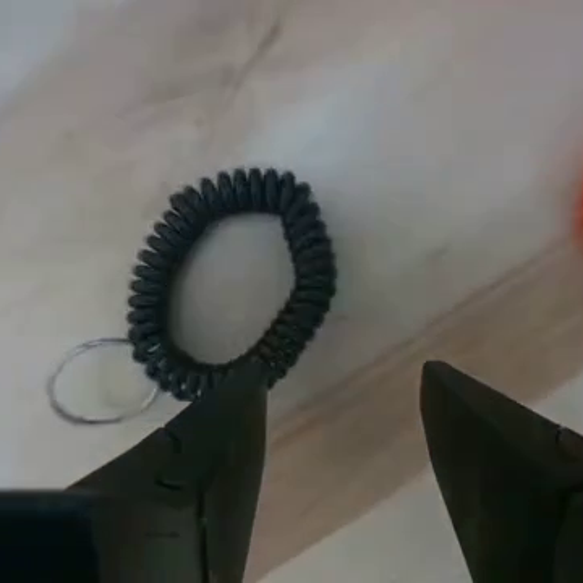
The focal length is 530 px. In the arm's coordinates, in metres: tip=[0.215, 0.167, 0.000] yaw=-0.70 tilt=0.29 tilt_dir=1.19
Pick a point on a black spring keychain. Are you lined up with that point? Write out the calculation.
Black spring keychain: at (234, 284)
Where the gripper would land: (348, 375)
Gap right in the image: about -0.026 m
Gap up in the image: about 0.021 m
Image right, in the arm's axes = (cos(yaw), sin(yaw)) = (cos(-0.70), sin(-0.70)) = (0.765, -0.644)
Image up, in the arm's axes = (-sin(yaw), cos(yaw)) = (0.644, 0.765)
Move = gap right * image right + gap up * image up = -0.026 * (0.765, -0.644) + 0.021 * (0.644, 0.765) = (-0.006, 0.033) m
New position = tip + move = (0.215, 0.167) + (-0.006, 0.033) = (0.209, 0.200) m
Length of the move = sqrt((-0.006)^2 + 0.033^2) = 0.034 m
Lined up (within 0.02 m)? 0.034 >= 0.02, so no
